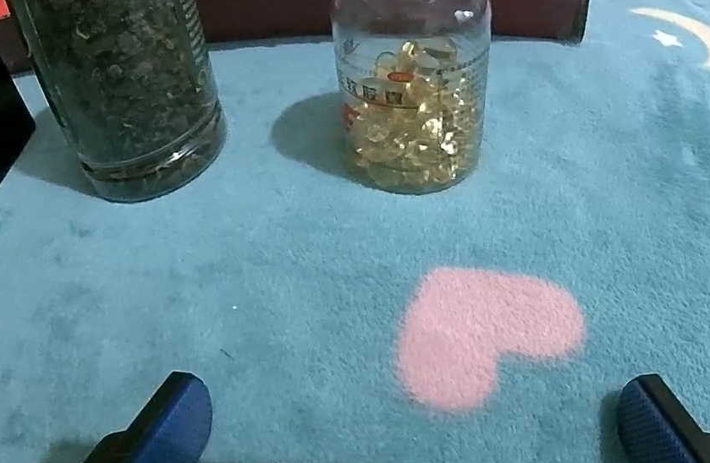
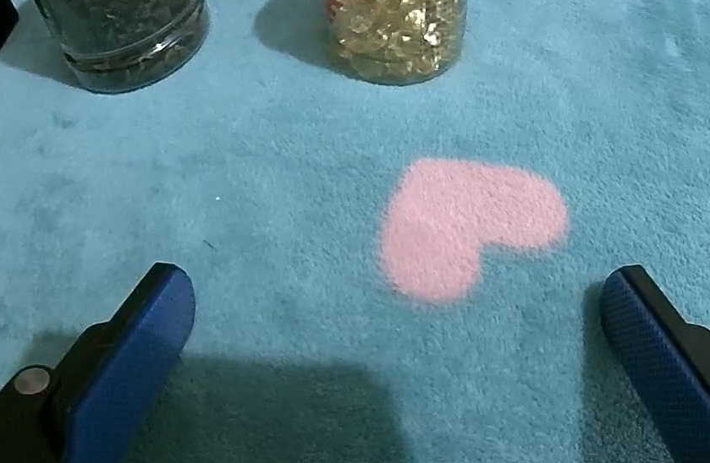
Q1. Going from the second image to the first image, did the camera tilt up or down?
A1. up

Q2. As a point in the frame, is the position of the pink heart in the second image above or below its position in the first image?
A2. above

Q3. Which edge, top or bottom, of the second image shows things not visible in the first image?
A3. bottom

